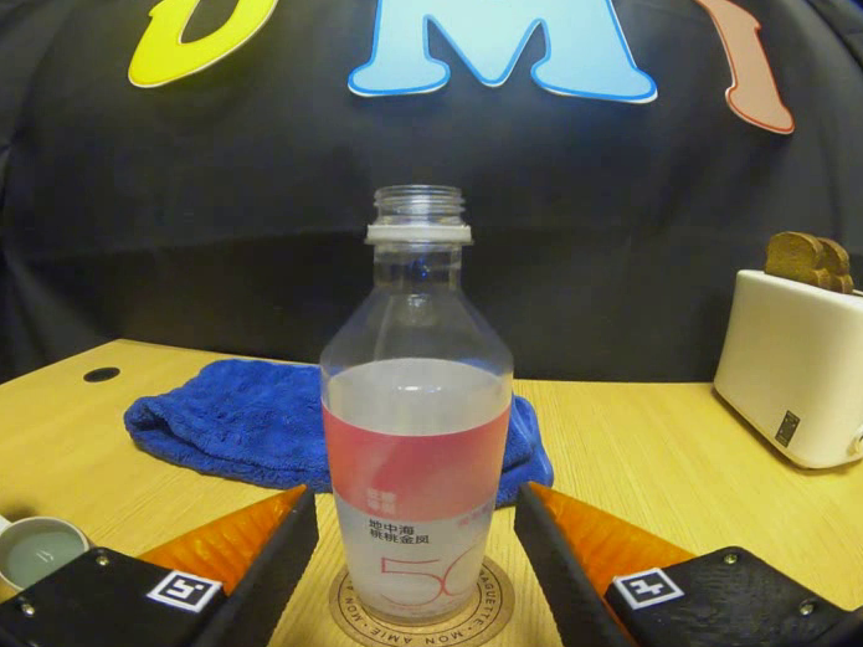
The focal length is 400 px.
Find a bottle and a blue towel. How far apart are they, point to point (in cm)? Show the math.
Bottle: at (415, 366), depth ≈ 10.0 cm
Blue towel: at (232, 425), depth ≈ 28.2 cm
Offset across the image ≈ 16.2 cm
Depth offset = 28.2 - 10.0 = 18.2 cm
Distance = sqrt(offset across the image^2 + depth offset^2) = sqrt(16.2^2 + 18.2^2) = 24.4 cm
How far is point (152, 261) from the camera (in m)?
0.505
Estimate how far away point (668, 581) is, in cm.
6.0
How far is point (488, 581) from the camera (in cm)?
15.6
